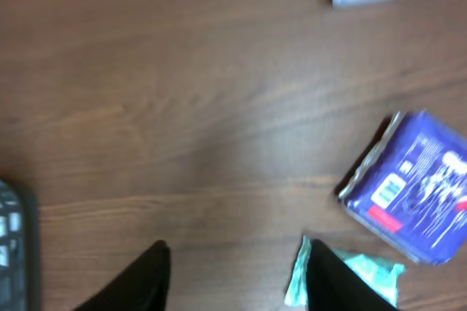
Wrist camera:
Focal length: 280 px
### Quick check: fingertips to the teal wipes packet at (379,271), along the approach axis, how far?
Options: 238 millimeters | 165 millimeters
165 millimeters

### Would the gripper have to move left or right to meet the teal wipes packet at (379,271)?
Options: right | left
right

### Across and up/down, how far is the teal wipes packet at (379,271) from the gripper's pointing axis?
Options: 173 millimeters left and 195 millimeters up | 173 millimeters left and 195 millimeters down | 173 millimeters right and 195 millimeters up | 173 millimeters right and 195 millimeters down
173 millimeters right and 195 millimeters down

